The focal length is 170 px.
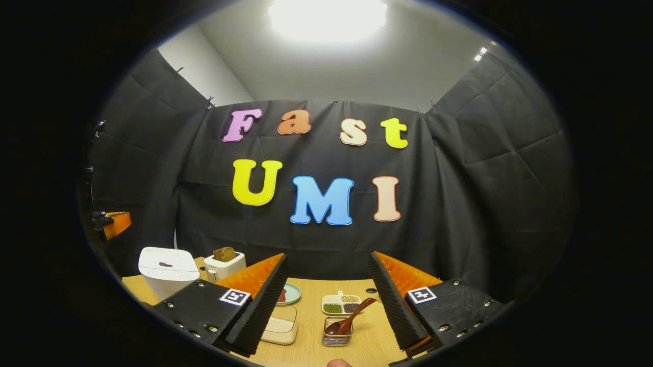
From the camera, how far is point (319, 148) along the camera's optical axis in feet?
3.331

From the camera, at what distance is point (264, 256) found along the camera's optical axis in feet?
2.774

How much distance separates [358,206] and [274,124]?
862 mm

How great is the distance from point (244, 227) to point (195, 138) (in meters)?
1.016

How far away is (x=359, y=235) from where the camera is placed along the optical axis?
34.75 inches

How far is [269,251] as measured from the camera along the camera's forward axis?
85.4 centimetres

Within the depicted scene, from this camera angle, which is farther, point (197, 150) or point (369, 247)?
point (197, 150)

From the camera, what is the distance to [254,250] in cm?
85.2

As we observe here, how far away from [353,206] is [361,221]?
11.6cm

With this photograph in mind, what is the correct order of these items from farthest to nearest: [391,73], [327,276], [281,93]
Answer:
[281,93], [391,73], [327,276]

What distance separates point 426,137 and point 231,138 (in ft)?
4.744

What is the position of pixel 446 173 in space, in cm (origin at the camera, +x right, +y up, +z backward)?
(74.8, 9.4, -82.2)

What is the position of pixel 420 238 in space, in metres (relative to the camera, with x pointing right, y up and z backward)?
(0.567, -0.356, -0.824)

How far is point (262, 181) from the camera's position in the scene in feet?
3.136

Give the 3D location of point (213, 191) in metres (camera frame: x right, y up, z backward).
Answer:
(-0.764, -0.043, -0.911)

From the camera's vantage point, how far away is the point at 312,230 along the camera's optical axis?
2.922 feet

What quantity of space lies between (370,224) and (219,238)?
3.170 ft

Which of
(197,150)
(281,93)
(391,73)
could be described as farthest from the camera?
(281,93)

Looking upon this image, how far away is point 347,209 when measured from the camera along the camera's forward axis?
3.017 ft

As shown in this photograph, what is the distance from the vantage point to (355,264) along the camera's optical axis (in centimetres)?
84.0

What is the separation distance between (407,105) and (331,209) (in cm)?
267.1

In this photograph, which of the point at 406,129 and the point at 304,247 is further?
the point at 406,129

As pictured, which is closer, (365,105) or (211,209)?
(211,209)
